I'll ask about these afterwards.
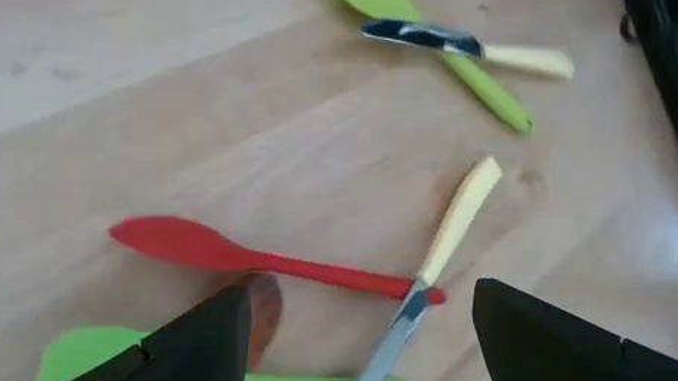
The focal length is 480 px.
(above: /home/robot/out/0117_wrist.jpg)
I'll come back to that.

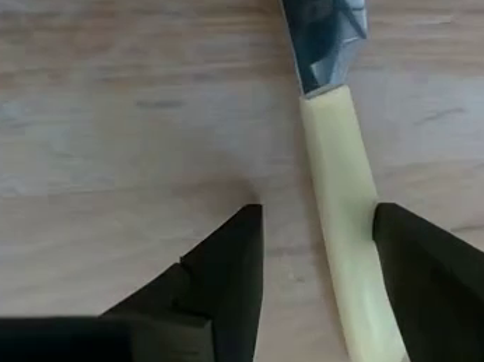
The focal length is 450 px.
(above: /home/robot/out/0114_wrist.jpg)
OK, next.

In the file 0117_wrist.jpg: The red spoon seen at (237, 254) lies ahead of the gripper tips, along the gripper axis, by 12.2 centimetres.
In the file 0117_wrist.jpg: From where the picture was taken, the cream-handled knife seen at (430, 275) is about 28.6 centimetres away.
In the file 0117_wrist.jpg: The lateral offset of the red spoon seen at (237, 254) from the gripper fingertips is 4.9 centimetres left.
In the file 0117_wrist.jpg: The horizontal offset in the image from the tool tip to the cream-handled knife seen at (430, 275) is 5.9 centimetres right.
